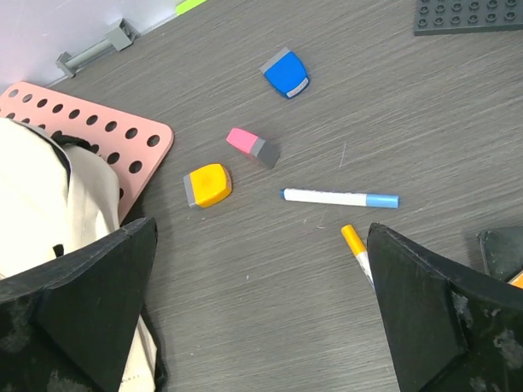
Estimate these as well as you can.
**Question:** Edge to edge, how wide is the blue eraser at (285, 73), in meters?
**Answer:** about 0.055 meters

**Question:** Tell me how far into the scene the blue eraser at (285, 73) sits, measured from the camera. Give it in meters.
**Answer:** about 0.432 meters

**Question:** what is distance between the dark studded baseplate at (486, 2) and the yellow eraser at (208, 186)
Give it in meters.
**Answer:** about 0.355 meters

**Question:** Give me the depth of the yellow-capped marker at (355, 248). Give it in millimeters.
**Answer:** about 357 millimeters

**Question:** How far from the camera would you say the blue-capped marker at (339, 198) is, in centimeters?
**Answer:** about 37.7 centimeters

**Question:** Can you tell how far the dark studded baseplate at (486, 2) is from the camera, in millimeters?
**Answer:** about 379 millimeters

